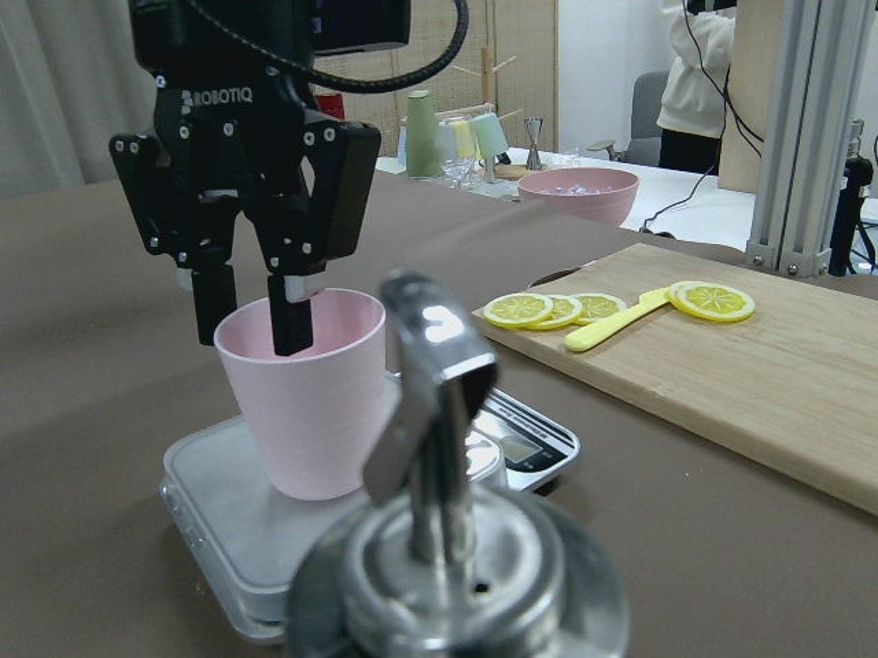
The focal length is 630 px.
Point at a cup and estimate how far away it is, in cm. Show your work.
Pixel: (312, 405)
Opposite edges: (240, 407), (385, 384)
Apparent size = sqrt((385 - 240)^2 + (407 - 384)^2) = 147 px
Physical size ≈ 6.5 cm
Depth = focal length * physical size / apparent size = 630 * 6.5 / 147 = 27.9 cm
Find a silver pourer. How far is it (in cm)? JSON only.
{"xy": [453, 568], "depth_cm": 9.3}
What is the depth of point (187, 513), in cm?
31.1
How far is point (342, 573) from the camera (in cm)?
9.9
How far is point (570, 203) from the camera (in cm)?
96.0
